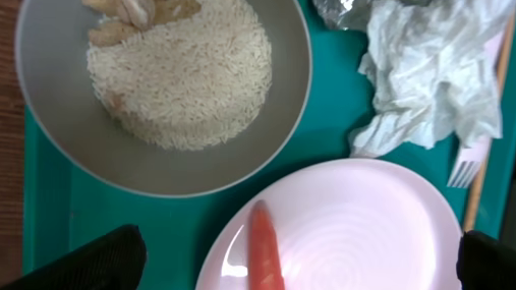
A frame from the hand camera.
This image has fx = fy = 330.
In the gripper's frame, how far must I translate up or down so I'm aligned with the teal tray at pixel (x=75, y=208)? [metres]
It's 0.051 metres down.

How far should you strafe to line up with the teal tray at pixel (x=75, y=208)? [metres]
Probably 0.127 metres to the left.

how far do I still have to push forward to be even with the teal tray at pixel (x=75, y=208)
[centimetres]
Close to 7.5 centimetres.

